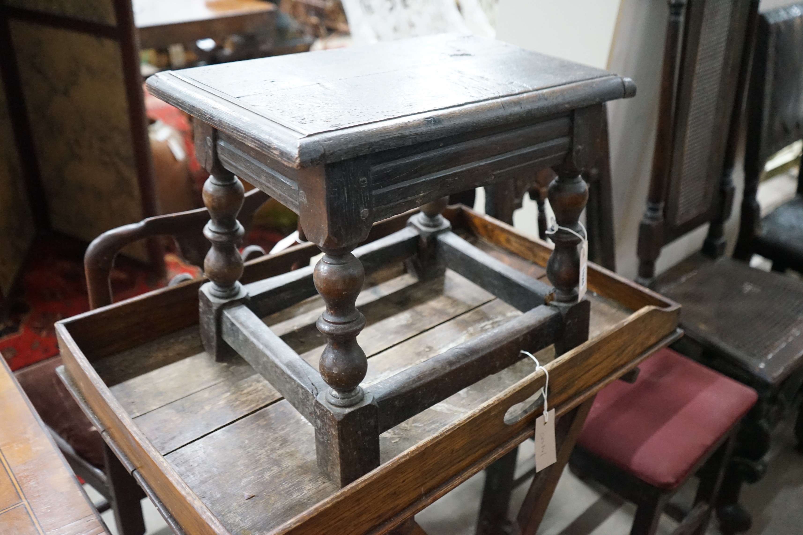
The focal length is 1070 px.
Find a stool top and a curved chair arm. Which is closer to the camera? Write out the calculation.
Stool top: pixel (380, 94), depth ≈ 108.8 cm
Curved chair arm: pixel (148, 229), depth ≈ 134.6 cm
Compare the depths: 108.8 < 134.6
Closer to the camera: stool top
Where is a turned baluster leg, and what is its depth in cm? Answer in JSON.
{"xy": [344, 375], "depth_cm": 105.5}
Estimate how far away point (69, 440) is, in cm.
145.8
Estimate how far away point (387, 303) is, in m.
1.401
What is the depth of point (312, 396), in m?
1.099
